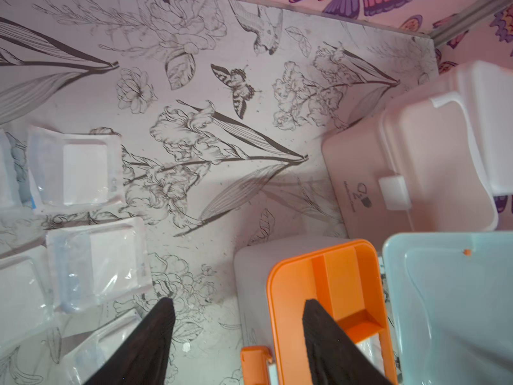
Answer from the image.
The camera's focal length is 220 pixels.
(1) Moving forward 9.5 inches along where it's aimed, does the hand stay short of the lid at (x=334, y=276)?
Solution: Nope.
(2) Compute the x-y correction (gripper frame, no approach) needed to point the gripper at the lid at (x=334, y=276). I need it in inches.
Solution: 4.7 inches right, 5.0 inches down.
